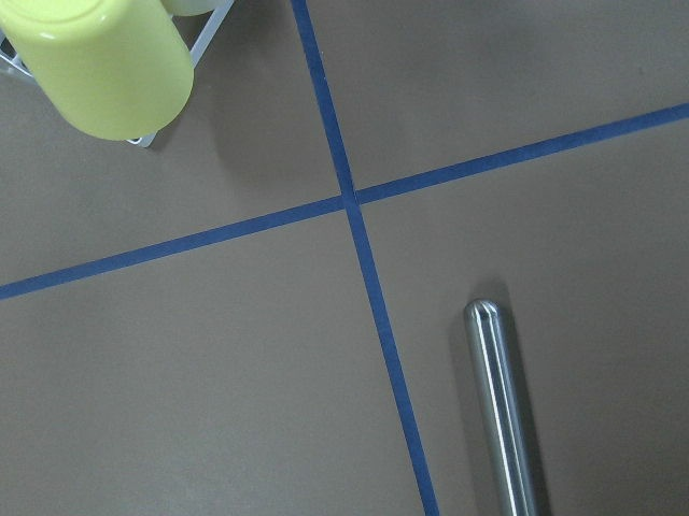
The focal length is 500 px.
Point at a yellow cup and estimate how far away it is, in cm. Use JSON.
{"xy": [109, 59], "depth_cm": 20.7}
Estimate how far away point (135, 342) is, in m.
0.356
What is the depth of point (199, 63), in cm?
34.1
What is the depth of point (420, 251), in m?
0.340
